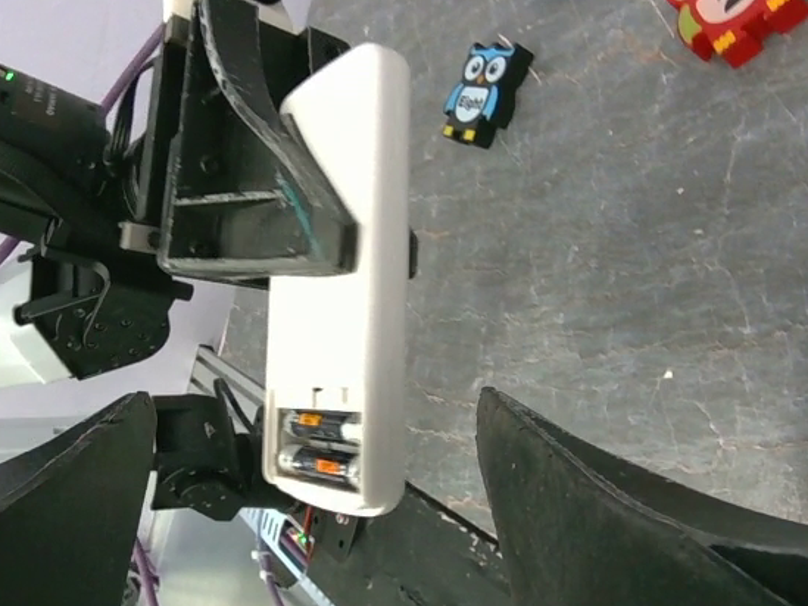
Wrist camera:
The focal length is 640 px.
Tell me the actual length of the blue owl toy. About 0.070 metres
Where along the depth axis is the blue owl toy, counting from the camera? About 0.443 metres
